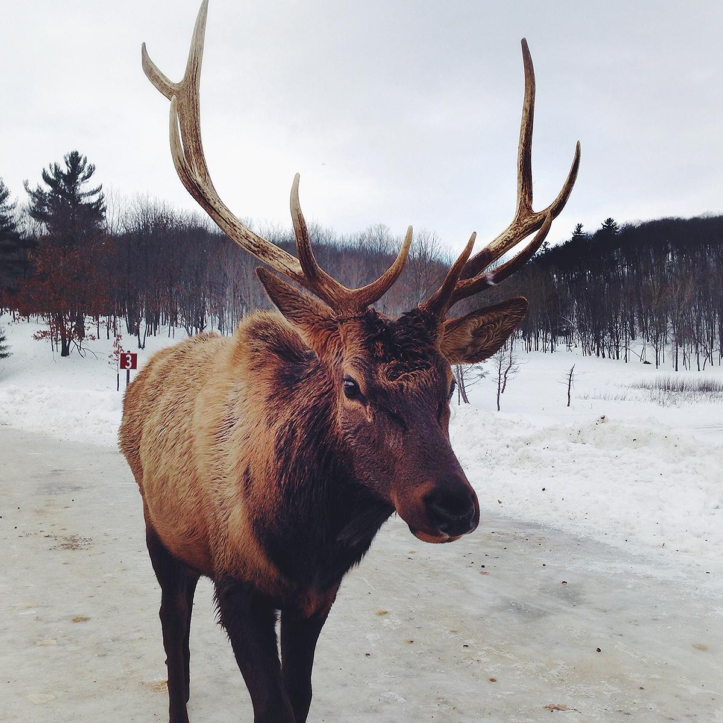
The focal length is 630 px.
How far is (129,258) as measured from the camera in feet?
135

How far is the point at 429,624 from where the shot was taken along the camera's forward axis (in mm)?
4449

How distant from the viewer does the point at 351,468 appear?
96.4 inches

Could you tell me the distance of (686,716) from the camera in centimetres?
323

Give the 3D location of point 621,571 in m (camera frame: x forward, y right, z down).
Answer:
(5.65, 2.33, 1.88)

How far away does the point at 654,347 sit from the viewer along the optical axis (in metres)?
53.2

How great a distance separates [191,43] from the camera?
145 inches

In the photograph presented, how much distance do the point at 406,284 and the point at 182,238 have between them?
23.0m

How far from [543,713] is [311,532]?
5.84 feet

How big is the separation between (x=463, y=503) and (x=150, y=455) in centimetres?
204

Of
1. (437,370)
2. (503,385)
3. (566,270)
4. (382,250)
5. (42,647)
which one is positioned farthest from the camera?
(566,270)

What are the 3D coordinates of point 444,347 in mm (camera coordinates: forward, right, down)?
(2910, 386, -65)

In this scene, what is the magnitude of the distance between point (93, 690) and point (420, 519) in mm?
2454

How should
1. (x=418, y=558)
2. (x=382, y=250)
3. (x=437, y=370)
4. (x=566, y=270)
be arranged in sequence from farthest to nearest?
(x=566, y=270)
(x=382, y=250)
(x=418, y=558)
(x=437, y=370)

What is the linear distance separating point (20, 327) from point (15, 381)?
1304 cm

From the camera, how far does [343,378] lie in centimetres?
247

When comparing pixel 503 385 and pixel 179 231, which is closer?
pixel 503 385

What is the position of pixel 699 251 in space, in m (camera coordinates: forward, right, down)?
(58.16, 31.26, -10.16)

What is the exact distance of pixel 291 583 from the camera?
251cm

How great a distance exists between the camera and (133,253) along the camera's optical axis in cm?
4156

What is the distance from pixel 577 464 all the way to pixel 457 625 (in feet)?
17.9

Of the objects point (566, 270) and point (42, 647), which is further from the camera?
point (566, 270)
